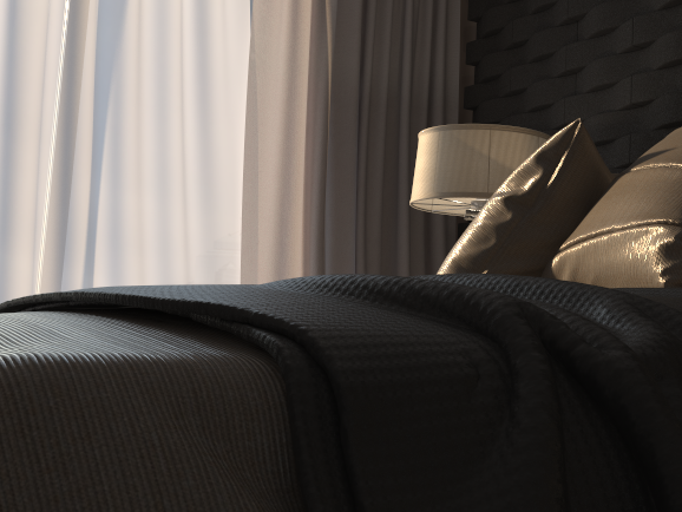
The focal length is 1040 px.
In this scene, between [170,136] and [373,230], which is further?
[373,230]

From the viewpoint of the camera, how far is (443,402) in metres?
0.56

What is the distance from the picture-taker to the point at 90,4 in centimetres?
376

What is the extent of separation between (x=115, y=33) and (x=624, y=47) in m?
1.83

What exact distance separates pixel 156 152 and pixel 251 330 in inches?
134

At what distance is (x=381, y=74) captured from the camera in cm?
438

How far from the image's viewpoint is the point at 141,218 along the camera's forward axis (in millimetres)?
3871

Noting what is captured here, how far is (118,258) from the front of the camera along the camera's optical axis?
3823mm

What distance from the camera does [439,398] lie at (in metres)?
0.56

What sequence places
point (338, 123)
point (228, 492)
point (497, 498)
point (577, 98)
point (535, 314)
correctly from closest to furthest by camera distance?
point (228, 492), point (497, 498), point (535, 314), point (577, 98), point (338, 123)

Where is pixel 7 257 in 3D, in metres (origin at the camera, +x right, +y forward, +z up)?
(-1.09, 3.61, 0.00)

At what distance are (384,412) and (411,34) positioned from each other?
401 cm

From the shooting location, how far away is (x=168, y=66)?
392 cm

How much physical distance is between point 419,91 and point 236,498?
4.09 meters

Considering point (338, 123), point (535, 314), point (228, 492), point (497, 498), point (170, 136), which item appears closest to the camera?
point (228, 492)

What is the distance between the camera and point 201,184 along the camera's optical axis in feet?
13.2

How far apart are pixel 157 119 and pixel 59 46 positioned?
419 millimetres

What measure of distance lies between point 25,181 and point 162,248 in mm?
545

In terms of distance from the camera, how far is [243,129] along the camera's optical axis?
161 inches

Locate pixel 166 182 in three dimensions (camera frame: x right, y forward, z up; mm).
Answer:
(-633, 3913, 274)

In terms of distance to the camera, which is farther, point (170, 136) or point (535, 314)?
point (170, 136)

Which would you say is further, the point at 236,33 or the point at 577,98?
the point at 236,33

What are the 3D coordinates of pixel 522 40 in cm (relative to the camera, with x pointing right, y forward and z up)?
(72, 405, 86)
